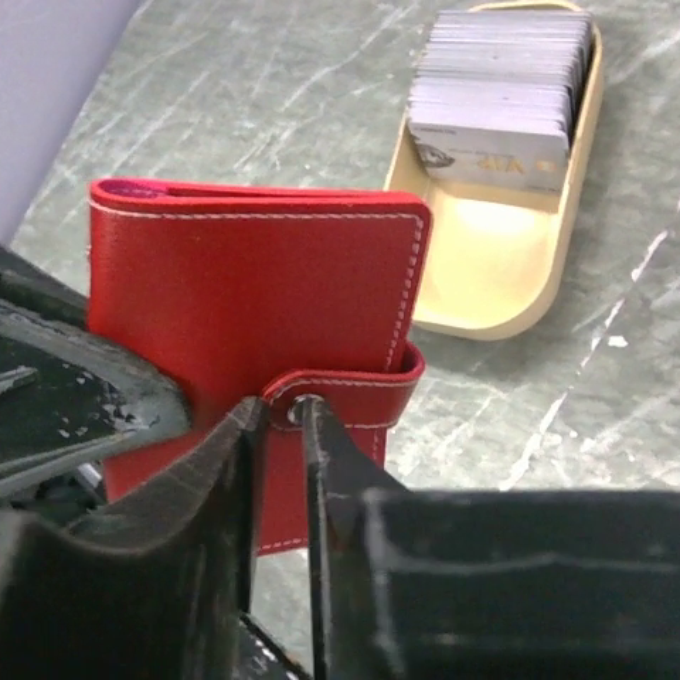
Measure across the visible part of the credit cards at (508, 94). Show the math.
True span ≈ 8.8 cm
Edges: (414, 84), (579, 103)
Span in pixels = √((579 − 414)² + (103 − 84)²) = 166 px
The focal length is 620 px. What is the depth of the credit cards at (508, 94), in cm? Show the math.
Depth = focal length × true span / span in pixels = 620 × 8.8 / 166 = 32.9 cm
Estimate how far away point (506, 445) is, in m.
0.34
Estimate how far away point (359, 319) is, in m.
0.14
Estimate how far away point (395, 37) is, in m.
0.43
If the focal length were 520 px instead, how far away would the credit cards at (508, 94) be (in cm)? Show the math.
Depth = focal length × true span / span in pixels = 520 × 8.8 / 166 = 27.6 cm
